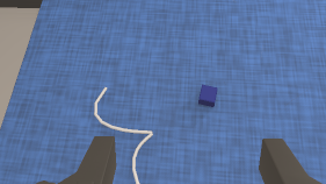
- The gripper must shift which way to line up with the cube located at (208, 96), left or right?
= right
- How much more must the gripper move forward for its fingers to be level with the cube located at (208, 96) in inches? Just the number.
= 9.9
